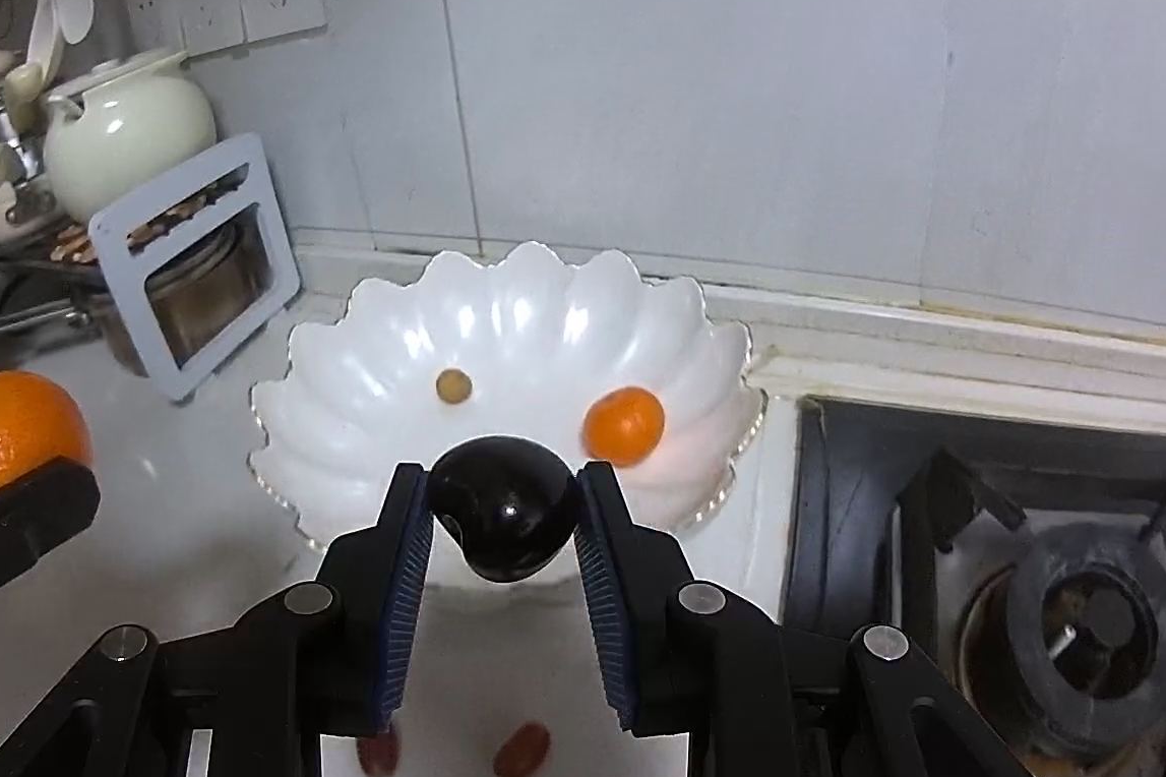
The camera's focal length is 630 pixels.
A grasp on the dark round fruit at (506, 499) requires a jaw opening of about 2.5 centimeters.
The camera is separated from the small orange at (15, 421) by 11.1 centimeters.
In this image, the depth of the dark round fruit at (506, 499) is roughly 11.0 centimeters.
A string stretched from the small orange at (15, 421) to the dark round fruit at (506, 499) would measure 11.3 centimeters.
